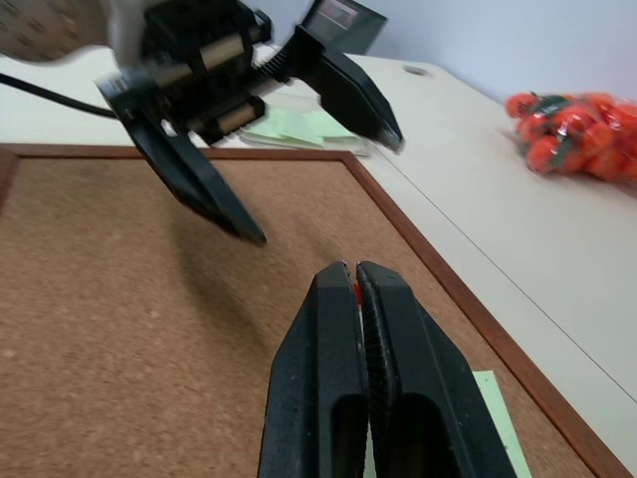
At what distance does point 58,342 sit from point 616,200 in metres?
0.57

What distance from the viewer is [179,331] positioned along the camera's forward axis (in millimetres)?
186

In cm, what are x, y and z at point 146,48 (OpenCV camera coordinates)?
(-6.8, -7.9, 16.0)

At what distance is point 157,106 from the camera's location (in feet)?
0.53

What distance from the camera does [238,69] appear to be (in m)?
0.18

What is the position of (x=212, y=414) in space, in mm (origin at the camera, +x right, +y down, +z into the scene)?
(-41, 71, 159)

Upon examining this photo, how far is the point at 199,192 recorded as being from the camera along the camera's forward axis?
0.15 meters

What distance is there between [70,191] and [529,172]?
0.49 metres

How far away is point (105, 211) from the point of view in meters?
0.24

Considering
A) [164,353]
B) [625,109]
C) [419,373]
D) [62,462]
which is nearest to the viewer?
[419,373]

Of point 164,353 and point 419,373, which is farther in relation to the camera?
point 164,353

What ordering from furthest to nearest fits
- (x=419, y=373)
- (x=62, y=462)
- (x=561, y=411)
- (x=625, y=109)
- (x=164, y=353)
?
(x=625, y=109)
(x=561, y=411)
(x=164, y=353)
(x=62, y=462)
(x=419, y=373)

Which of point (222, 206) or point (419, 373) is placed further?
point (222, 206)

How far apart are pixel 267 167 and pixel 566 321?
0.838 feet

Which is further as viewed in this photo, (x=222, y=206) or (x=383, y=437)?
(x=222, y=206)

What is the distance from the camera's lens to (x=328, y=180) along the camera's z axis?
1.097 feet

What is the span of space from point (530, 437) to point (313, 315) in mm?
169

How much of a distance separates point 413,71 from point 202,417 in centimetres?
78.7

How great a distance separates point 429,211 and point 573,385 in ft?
0.59

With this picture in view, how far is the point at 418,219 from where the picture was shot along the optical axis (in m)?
0.35

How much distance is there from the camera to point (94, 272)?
0.20m

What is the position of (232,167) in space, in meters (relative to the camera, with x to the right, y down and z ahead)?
(-0.064, -0.058, 0.315)

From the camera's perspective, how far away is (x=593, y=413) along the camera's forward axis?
22.1cm
